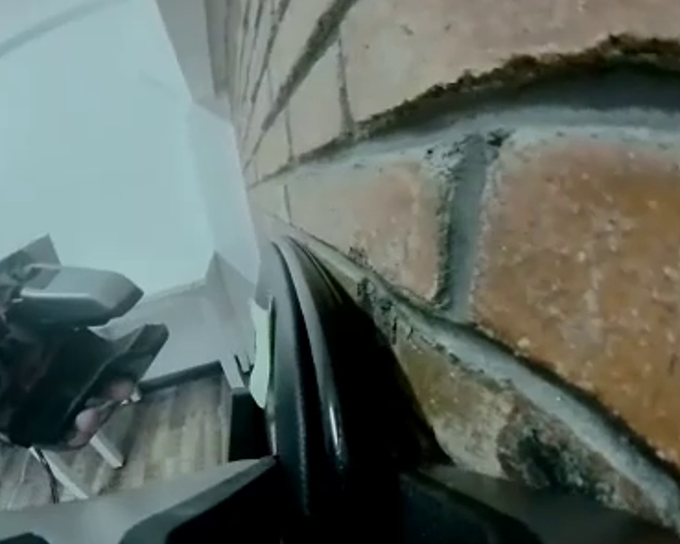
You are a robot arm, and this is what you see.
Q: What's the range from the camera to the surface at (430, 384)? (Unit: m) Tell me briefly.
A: Looking through the camera, the surface at (430, 384) is about 0.088 metres away.
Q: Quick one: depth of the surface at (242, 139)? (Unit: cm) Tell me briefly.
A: The z-distance from the camera to the surface at (242, 139) is 75.2 centimetres.
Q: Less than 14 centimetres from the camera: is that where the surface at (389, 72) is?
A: yes
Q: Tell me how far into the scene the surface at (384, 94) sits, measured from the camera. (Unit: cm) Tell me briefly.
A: From where the picture was taken, the surface at (384, 94) is about 8.6 centimetres away.
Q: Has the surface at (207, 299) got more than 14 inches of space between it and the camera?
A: yes
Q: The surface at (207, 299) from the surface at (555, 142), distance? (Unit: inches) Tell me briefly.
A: The straight-line distance between the surface at (207, 299) and the surface at (555, 142) is 36.6 inches.
